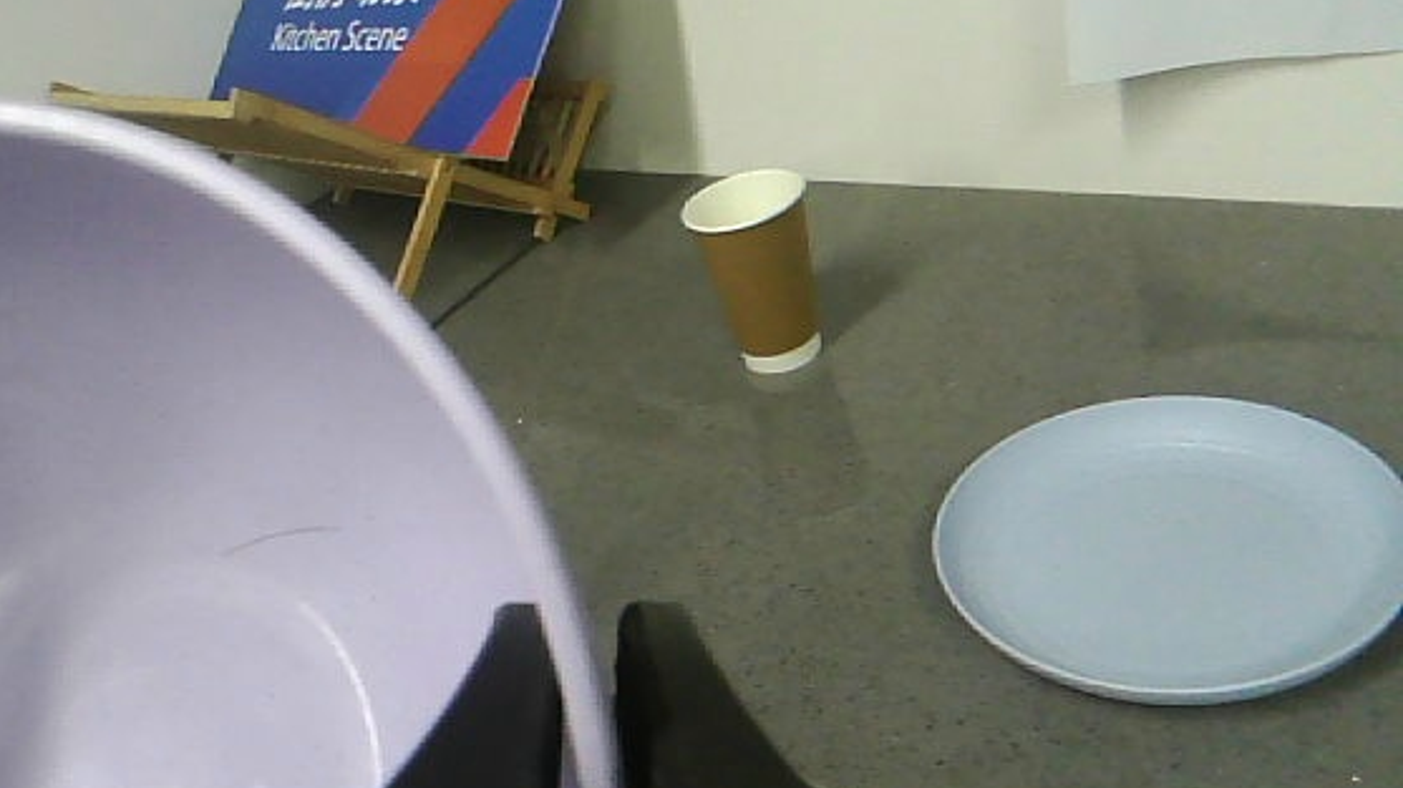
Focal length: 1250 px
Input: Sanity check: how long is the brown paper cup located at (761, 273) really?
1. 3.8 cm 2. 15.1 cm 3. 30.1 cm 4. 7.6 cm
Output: 2. 15.1 cm
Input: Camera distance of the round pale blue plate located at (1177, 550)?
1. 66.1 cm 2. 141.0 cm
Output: 1. 66.1 cm
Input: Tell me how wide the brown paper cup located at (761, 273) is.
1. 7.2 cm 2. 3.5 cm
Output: 1. 7.2 cm
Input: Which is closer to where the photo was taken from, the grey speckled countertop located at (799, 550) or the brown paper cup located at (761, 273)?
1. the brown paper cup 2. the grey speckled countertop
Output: 2. the grey speckled countertop
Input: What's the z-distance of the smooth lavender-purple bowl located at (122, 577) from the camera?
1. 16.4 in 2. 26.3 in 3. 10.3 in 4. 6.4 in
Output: 4. 6.4 in
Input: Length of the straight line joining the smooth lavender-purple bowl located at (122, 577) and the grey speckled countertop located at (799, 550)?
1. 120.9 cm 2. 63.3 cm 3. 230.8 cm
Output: 2. 63.3 cm
